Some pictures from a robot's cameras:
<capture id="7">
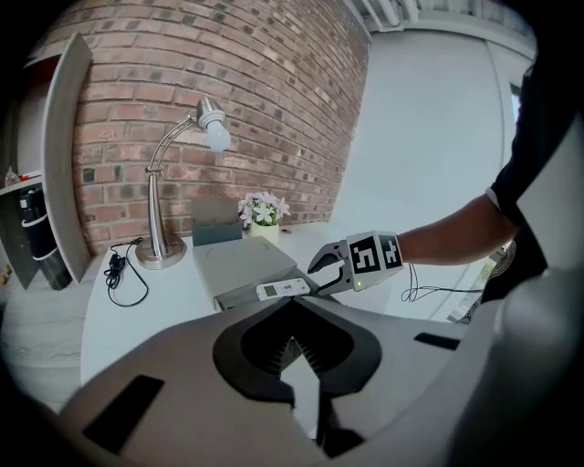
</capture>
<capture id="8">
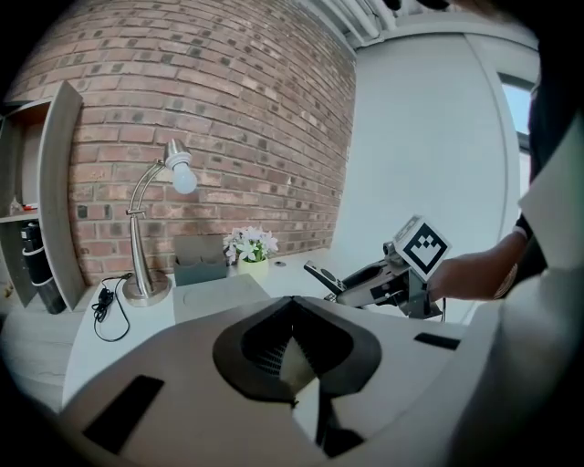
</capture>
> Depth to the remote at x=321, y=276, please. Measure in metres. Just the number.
0.229
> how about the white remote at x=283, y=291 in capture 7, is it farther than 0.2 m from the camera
Yes
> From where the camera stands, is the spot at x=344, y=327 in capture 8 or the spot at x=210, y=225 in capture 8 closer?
spot at x=344, y=327 in capture 8
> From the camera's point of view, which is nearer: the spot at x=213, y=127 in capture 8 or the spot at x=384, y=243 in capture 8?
spot at x=384, y=243 in capture 8
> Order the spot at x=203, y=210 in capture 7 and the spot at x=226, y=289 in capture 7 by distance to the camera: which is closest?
spot at x=226, y=289 in capture 7
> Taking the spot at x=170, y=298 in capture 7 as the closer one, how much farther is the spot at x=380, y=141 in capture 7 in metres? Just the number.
0.557
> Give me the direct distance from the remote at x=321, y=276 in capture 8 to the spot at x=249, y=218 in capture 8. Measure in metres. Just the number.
0.432
